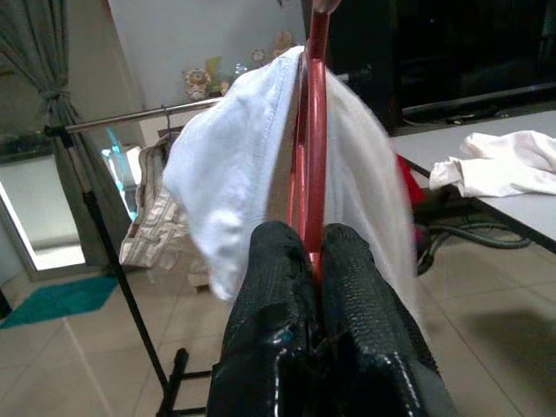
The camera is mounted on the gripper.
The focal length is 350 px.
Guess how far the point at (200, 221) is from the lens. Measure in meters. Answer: 0.245 m
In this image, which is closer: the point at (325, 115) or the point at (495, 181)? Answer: The point at (325, 115)
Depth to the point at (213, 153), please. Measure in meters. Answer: 0.227 m
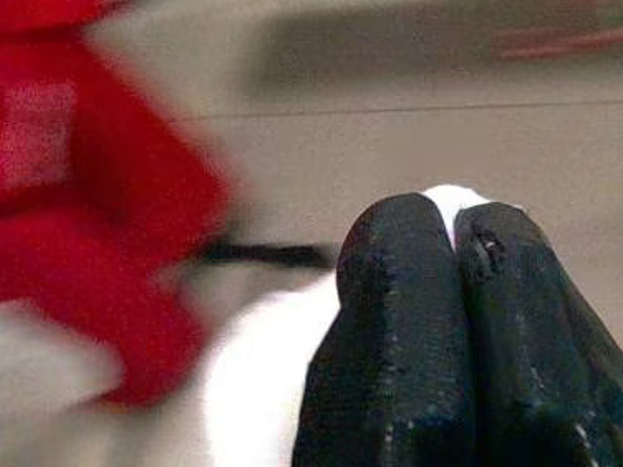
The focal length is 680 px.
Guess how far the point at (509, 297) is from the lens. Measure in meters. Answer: 0.066 m
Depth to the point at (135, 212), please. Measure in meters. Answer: 0.889 m
